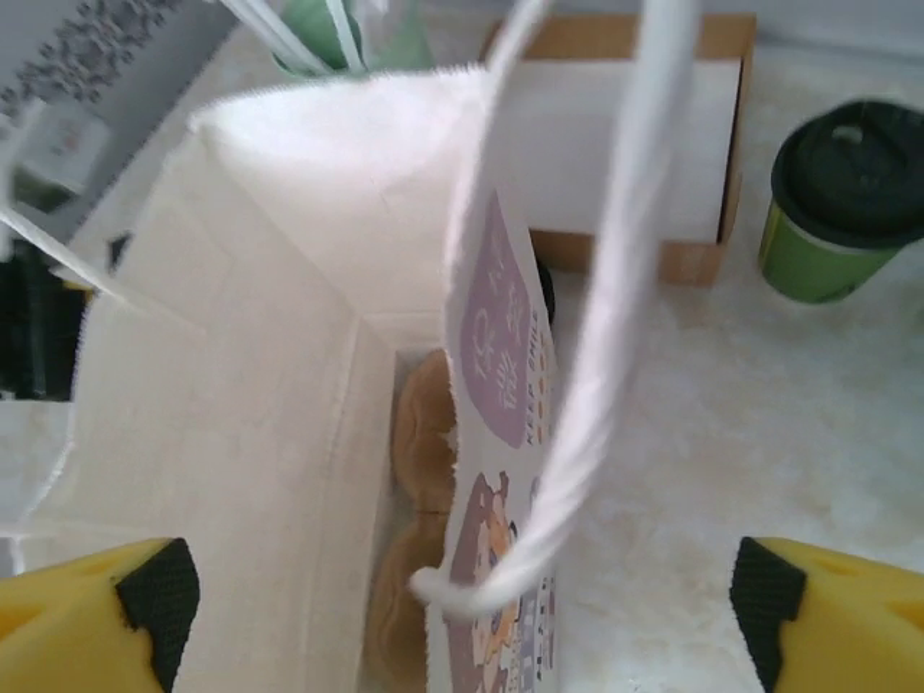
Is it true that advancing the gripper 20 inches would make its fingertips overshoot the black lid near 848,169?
yes
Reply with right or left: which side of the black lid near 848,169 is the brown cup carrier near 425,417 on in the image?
left
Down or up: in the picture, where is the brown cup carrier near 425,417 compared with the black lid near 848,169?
down
